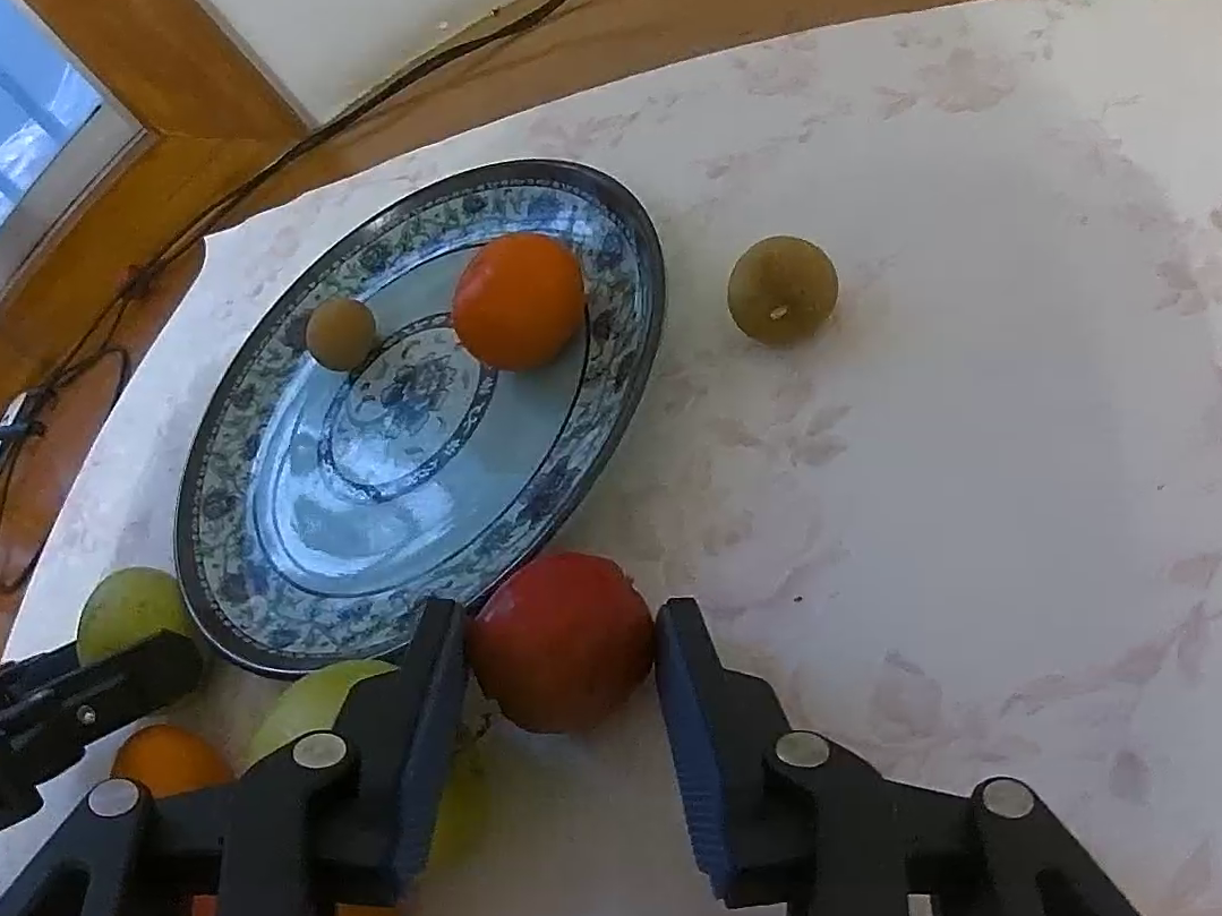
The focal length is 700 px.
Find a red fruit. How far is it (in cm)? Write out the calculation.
Pixel: (561, 642)
Endpoints: (495, 700), (632, 585)
Apparent size = √((632 − 495)² + (700 − 585)²) = 179 px
True size ≈ 3.0 cm
Distance from the camera = focal length × true size / apparent size = 700 × 3.0 / 179 = 11.7 cm
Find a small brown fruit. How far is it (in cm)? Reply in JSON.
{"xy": [780, 284], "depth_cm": 14.1}
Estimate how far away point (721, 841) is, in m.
0.065
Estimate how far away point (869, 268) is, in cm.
15.3
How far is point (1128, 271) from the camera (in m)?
0.115
